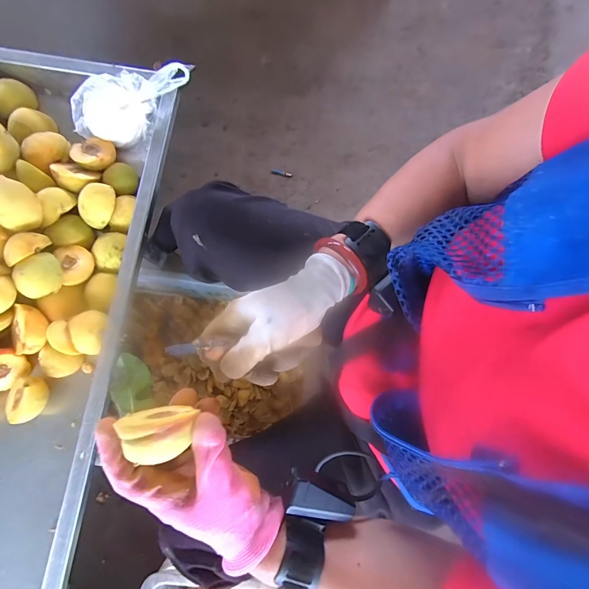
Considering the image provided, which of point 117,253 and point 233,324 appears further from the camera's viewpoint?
point 117,253

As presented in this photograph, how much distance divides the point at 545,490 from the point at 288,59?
4.662 feet

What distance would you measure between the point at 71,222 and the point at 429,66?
4.063ft

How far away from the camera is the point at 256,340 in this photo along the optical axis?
0.279 metres

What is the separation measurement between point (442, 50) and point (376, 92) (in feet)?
1.001

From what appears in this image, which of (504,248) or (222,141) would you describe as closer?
(504,248)

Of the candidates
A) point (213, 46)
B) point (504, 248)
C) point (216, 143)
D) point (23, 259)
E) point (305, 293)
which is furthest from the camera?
point (213, 46)

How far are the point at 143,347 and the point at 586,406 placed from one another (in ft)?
2.794

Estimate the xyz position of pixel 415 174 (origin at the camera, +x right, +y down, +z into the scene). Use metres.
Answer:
(0.117, -0.116, 0.316)

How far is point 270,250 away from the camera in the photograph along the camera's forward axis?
449mm

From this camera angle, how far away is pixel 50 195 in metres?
0.465

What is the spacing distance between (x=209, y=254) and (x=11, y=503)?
44.4 centimetres

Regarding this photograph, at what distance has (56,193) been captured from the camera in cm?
47.0

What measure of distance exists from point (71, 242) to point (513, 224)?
550mm

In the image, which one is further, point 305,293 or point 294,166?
point 294,166

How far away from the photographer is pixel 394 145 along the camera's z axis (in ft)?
3.392

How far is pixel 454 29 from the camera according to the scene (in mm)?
1195

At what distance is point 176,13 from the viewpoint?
3.738ft

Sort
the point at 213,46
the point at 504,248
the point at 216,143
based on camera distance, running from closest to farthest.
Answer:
the point at 504,248, the point at 216,143, the point at 213,46

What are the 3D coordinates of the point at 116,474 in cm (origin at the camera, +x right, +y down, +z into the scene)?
(-13.2, 13.3, 24.3)

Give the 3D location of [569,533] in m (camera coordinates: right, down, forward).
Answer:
(0.131, 0.113, 0.156)

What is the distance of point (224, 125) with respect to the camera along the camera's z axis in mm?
1057

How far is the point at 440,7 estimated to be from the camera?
3.967ft
